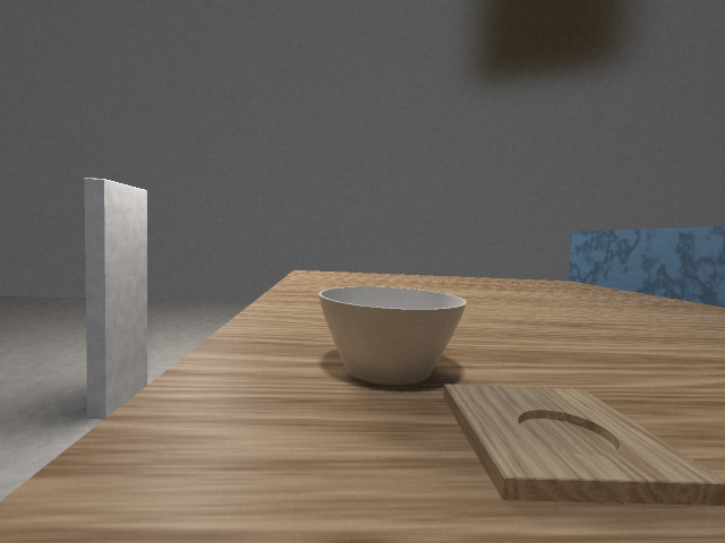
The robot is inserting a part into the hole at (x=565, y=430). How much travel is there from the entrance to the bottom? ~0.2 inches
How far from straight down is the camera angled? ~85°
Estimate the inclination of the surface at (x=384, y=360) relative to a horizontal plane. ~66°
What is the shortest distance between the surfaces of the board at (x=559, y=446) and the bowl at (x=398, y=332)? ~0.9 inches
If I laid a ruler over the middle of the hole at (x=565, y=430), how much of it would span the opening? ~1.8 inches
